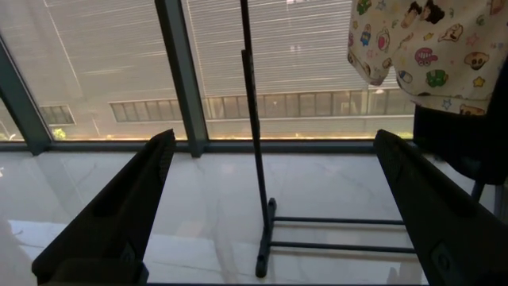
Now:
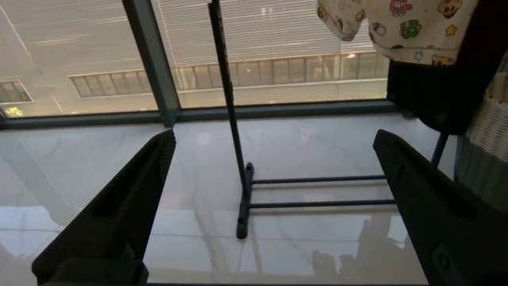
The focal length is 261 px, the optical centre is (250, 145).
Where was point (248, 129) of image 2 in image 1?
[273, 164]
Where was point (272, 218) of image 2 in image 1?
[292, 257]
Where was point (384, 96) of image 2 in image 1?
[412, 137]
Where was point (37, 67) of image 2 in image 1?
[83, 95]
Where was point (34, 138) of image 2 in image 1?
[73, 158]
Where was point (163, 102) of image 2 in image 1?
[192, 131]
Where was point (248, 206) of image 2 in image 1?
[269, 243]
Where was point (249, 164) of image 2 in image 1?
[272, 200]
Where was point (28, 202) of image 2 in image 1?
[62, 220]
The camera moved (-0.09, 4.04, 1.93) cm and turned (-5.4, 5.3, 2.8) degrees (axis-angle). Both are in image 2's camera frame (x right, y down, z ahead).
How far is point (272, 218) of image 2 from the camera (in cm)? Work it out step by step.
Same point in image 1: (292, 257)
Lens distortion: small
With the camera's turn undone = (292, 257) rotated by (5.4, -5.3, -2.8) degrees = (271, 226)
Disparity in y = 226 − 218 = 8 px, too small to triangulate
Estimated depth ≈ 99.8 cm
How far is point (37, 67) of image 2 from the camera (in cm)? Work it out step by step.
Same point in image 1: (83, 95)
Lens distortion: small
With the camera's turn undone = (83, 95) rotated by (5.4, -5.3, -2.8) degrees = (39, 74)
Disparity in y = 74 − 67 = 7 px, too small to triangulate
Estimated depth ≈ 168.8 cm
